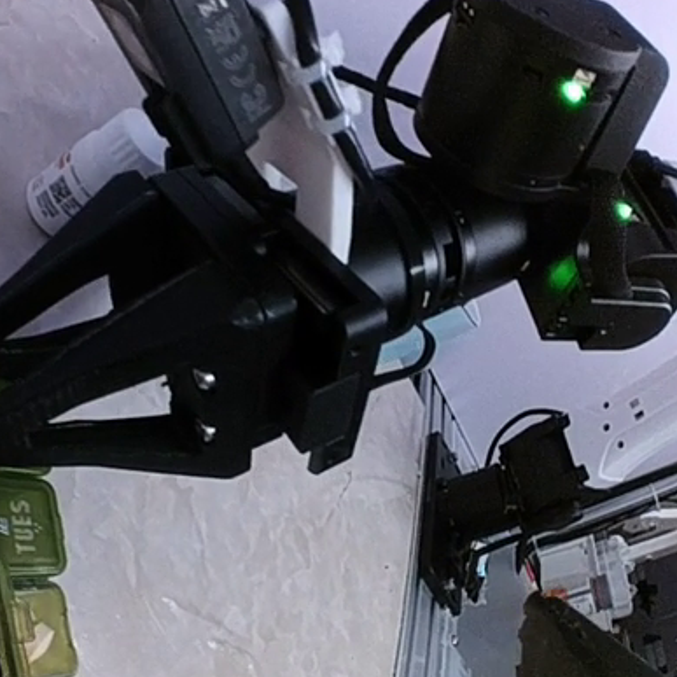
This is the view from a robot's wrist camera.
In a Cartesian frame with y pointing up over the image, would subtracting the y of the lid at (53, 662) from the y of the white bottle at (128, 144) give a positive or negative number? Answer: positive
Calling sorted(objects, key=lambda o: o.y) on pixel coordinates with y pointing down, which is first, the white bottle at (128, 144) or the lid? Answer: the white bottle
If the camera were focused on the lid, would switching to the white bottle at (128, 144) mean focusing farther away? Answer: yes
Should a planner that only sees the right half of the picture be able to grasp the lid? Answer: no
